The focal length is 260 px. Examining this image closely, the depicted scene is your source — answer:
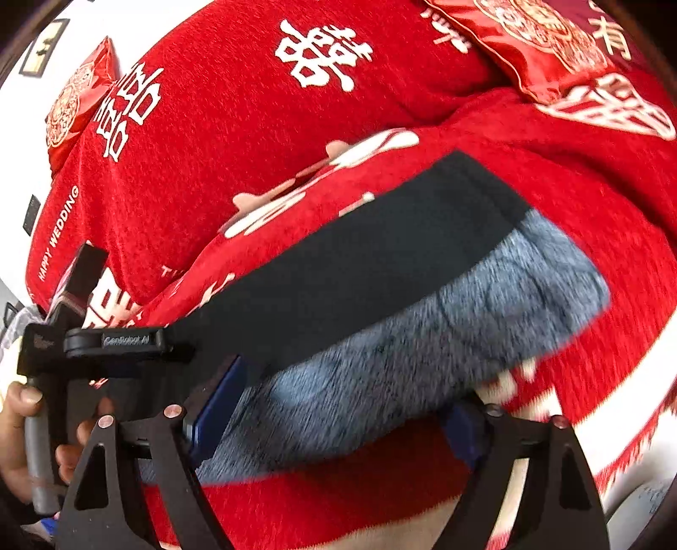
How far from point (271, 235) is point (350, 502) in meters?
0.282

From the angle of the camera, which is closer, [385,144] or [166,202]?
[385,144]

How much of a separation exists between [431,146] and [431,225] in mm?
218

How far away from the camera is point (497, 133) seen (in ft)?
0.875

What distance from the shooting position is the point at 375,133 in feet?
1.341

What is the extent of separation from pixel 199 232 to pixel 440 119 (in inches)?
20.84

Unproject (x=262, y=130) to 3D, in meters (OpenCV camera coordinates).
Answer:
(-0.125, -0.281, 0.390)

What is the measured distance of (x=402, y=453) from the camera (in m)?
0.089

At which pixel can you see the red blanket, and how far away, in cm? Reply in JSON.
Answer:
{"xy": [254, 148], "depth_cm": 40.5}

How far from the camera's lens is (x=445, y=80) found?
1.131 ft

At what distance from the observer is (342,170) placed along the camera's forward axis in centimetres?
37.6

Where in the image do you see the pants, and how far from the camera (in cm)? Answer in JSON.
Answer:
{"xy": [381, 305], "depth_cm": 12.0}

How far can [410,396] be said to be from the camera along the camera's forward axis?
0.315ft

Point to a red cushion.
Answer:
(546, 51)

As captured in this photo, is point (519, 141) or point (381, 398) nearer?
point (381, 398)

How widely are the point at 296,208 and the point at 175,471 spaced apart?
32.3cm

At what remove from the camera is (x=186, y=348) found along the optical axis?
19.9 cm

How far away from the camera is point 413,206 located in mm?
140

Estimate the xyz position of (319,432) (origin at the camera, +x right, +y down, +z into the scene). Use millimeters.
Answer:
(-6, 65, 106)

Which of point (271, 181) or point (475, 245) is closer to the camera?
point (475, 245)
